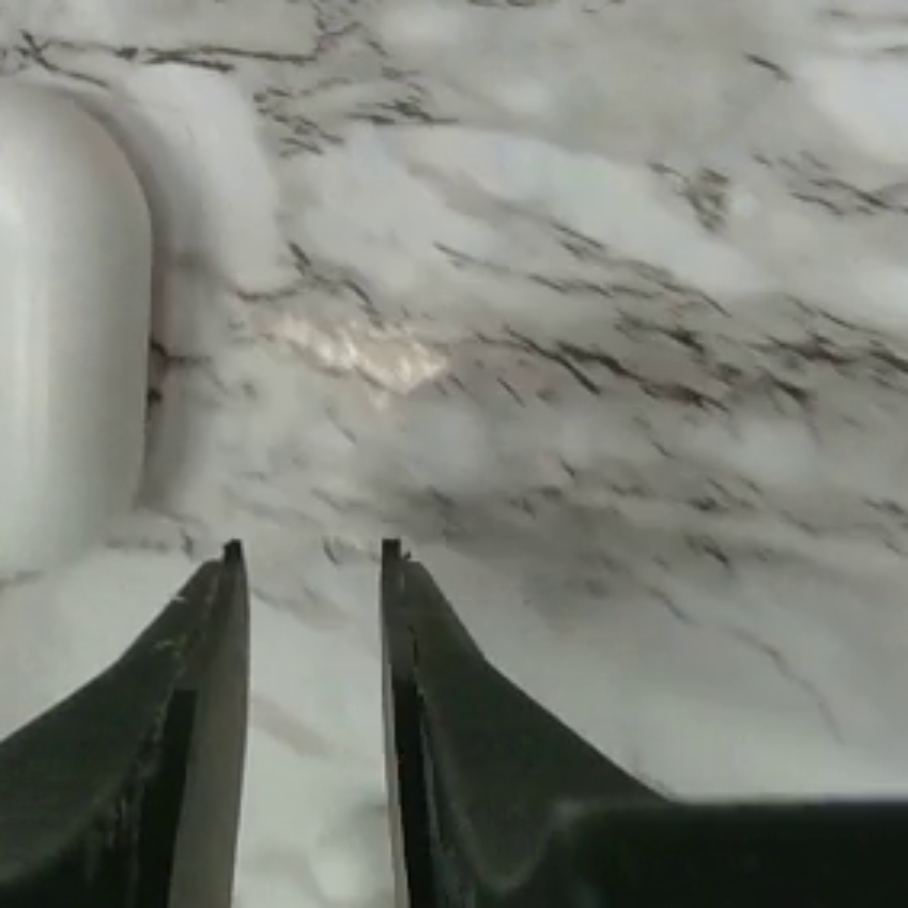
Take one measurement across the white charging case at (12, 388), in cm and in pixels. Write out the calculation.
Actual span ≈ 6.6 cm
Edges: (12, 85), (12, 569)
Apparent span = 569 − 85 = 484 px
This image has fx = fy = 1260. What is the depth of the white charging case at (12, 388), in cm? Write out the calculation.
Depth = focal length × actual span ÷ apparent span = 1260 × 6.6 ÷ 484 = 17.2 cm
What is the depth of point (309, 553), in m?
0.18
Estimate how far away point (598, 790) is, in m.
0.08
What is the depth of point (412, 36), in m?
0.15
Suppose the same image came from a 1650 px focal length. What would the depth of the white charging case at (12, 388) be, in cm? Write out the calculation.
Depth = focal length × actual span ÷ apparent span = 1650 × 6.6 ÷ 484 = 22.5 cm
